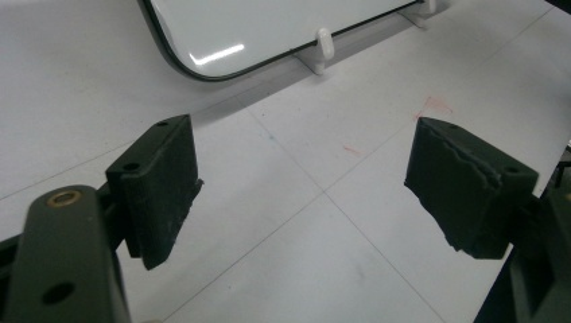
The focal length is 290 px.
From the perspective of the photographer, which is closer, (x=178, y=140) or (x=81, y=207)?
(x=81, y=207)

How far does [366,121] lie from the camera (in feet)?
0.748

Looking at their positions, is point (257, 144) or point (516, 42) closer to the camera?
point (257, 144)

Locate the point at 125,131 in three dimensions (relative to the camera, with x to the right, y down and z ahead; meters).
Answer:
(-0.096, -0.018, 0.175)

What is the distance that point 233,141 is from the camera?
189 mm

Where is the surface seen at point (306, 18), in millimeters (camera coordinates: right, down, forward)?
(15, -103, 209)

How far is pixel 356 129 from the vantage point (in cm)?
22.0

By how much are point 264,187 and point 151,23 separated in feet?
0.351

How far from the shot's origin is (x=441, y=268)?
0.174 meters

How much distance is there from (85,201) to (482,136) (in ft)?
0.939

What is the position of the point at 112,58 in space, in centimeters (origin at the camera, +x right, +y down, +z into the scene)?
(-12.1, -7.2, 20.2)

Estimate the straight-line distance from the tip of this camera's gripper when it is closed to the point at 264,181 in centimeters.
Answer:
7.5

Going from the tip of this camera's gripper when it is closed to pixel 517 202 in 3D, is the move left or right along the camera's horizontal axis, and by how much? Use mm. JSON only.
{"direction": "right", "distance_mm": 54}

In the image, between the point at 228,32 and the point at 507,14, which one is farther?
the point at 507,14

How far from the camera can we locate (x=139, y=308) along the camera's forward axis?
129mm

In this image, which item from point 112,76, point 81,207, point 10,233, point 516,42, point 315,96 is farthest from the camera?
point 516,42

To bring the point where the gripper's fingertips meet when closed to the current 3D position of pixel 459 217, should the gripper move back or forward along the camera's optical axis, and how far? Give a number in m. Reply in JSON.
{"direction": "back", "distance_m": 0.024}

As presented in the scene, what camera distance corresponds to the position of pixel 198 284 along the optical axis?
139 millimetres

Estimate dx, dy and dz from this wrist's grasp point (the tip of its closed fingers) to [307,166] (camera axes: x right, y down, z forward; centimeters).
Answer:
(1.0, 0.8, 8.4)

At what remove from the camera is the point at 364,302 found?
0.502 ft

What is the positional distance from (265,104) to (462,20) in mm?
311

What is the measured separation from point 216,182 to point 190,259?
0.148ft

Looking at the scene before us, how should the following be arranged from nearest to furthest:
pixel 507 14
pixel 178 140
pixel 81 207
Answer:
pixel 81 207, pixel 178 140, pixel 507 14

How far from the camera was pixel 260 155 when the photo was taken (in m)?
0.188

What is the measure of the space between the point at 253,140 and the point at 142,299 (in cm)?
10.8

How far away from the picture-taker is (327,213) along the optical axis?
0.580 feet

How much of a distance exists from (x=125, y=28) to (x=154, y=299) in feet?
0.640
